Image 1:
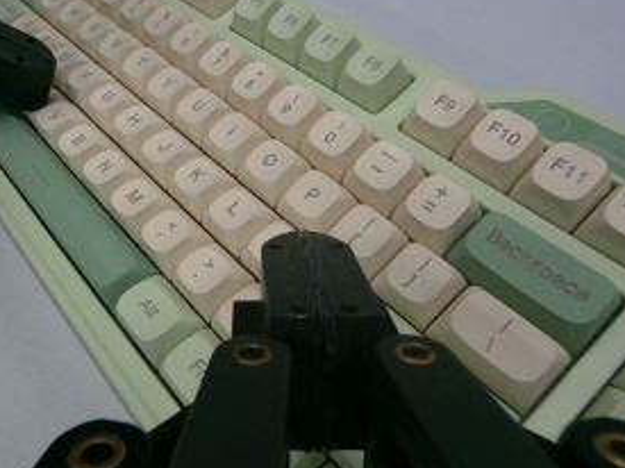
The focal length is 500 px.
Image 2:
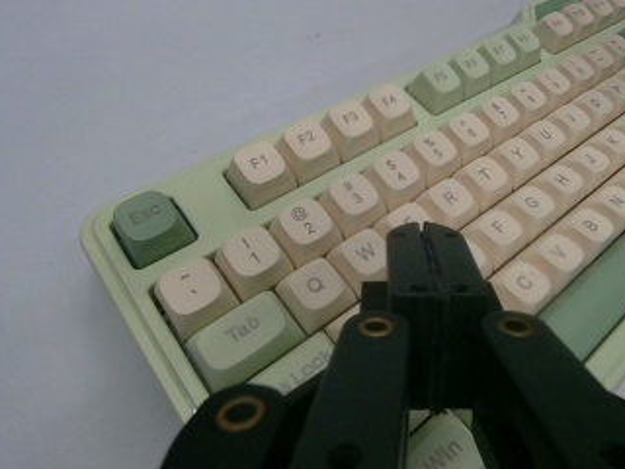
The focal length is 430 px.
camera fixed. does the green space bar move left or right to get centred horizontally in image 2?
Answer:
left
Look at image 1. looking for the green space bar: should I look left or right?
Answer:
left
